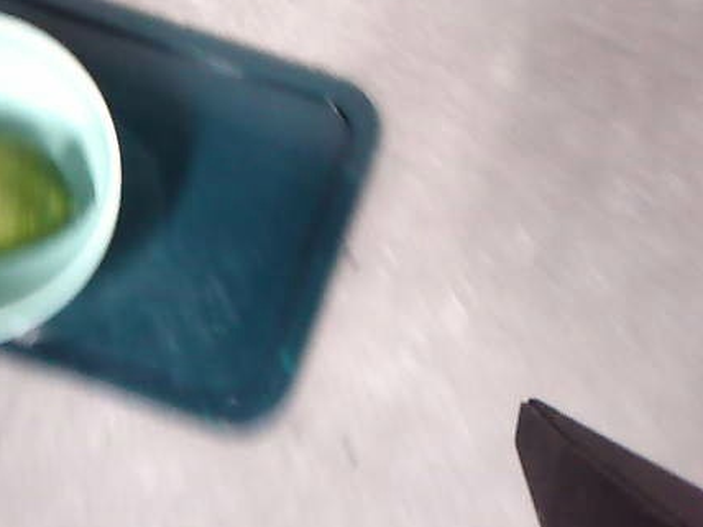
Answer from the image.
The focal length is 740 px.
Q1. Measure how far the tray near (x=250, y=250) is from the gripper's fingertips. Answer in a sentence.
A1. From the end effector fingertips to the tray near (x=250, y=250) it is 194 mm.

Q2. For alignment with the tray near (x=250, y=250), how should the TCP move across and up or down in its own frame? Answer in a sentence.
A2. It's 2 mm to the right and 43 mm down in the gripper's frame.

